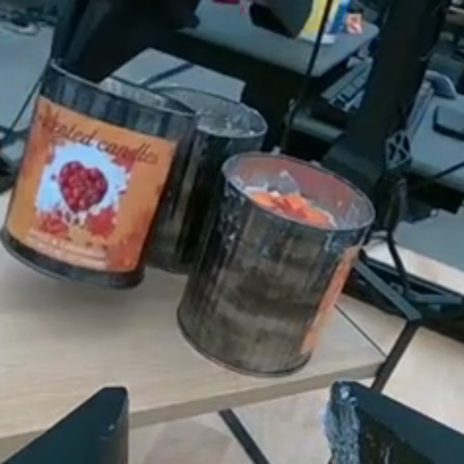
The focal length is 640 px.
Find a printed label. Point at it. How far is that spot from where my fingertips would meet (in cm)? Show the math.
Where the fingertips would meet: at (225, 407), depth ≈ 11.0 cm
Printed label: at (89, 189), depth ≈ 29.4 cm
Forward = object depth - fingertip depth = 29.4 - 11.0 = 18.4 cm
Right of the fingertips ≈ -4.6 cm
Down from the fingertips ≈ -6.8 cm
Straight-line distance = √(forward² + right² + down²) = √(18.4² + (-4.6)² + (-6.8)²) = 20.1 cm
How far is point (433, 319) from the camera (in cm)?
68.4
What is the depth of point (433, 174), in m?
0.95
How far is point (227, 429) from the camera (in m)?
0.50
